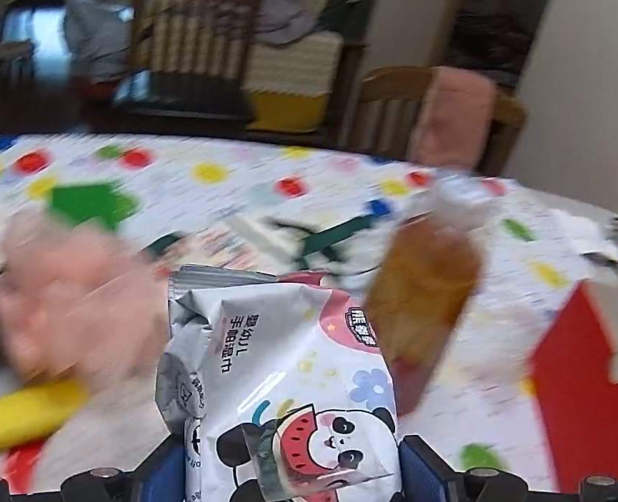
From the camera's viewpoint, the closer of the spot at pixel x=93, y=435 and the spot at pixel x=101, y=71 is the spot at pixel x=93, y=435.
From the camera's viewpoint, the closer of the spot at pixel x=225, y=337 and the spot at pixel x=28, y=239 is the spot at pixel x=225, y=337.
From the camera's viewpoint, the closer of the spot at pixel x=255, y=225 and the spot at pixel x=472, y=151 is the spot at pixel x=255, y=225.
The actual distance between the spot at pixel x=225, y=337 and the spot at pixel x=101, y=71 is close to 249.2 centimeters.
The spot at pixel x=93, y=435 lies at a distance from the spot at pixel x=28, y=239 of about 12.7 centimeters.
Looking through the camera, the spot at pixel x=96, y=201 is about 46.7 centimeters away.
